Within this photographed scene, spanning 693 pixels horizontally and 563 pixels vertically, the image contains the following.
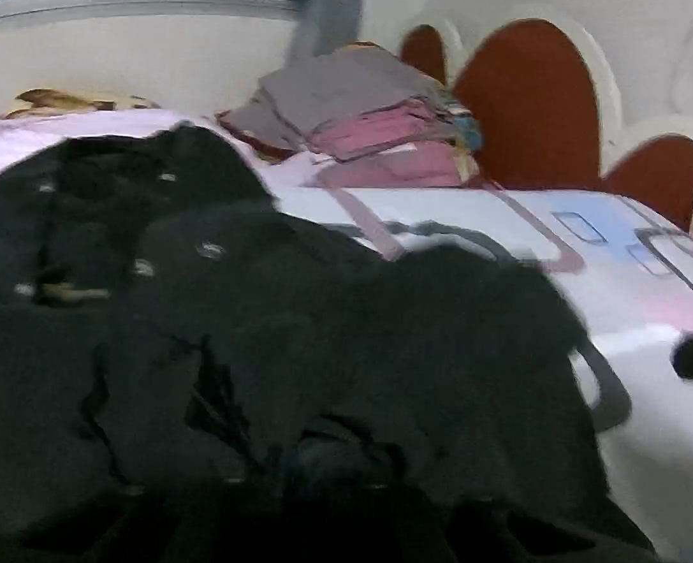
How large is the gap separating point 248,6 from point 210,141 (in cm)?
138.0

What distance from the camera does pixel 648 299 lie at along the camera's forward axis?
0.459 meters

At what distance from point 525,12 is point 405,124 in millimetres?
560

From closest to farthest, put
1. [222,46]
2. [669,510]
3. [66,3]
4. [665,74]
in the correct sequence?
[669,510] → [665,74] → [66,3] → [222,46]

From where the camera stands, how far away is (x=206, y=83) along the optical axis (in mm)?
1551

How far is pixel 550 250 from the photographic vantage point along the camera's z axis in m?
0.485

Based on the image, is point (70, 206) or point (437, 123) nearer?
point (70, 206)

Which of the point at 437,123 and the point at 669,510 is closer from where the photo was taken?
the point at 669,510

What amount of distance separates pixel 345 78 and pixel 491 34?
496 millimetres

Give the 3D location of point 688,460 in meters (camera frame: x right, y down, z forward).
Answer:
(0.258, 0.119, 0.266)

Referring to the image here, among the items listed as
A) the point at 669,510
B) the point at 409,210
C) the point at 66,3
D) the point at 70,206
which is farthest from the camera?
the point at 66,3

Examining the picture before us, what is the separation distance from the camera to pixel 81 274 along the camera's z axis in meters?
0.253

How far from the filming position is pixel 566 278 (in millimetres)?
439

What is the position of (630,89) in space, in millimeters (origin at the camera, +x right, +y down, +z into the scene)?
(744, -530, 1015)

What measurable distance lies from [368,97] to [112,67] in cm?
86.8

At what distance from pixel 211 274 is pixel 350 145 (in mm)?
996

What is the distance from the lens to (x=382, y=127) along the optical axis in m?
1.218

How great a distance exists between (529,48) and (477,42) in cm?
25.0

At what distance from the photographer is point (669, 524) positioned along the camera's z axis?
21.9cm

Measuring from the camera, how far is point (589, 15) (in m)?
1.079

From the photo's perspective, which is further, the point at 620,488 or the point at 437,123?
the point at 437,123

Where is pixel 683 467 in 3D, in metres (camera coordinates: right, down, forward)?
(0.248, 0.121, 0.260)

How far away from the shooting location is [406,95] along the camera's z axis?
124.7 cm
